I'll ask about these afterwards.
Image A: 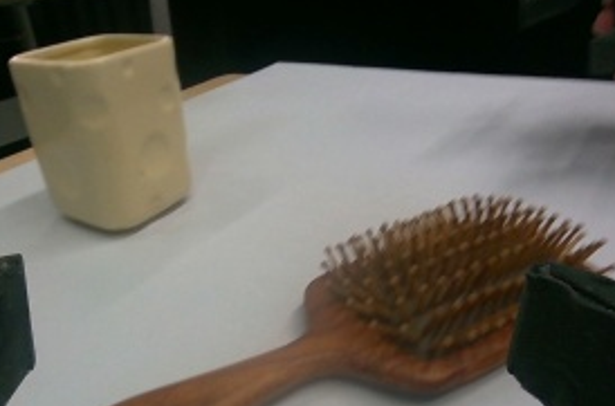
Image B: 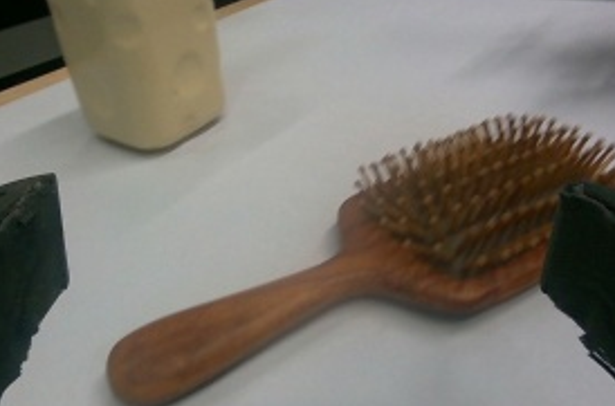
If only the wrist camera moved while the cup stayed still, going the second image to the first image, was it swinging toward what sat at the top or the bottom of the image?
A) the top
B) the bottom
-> A
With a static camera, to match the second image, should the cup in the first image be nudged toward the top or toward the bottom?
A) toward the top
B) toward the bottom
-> A
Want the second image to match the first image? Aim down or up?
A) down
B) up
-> B
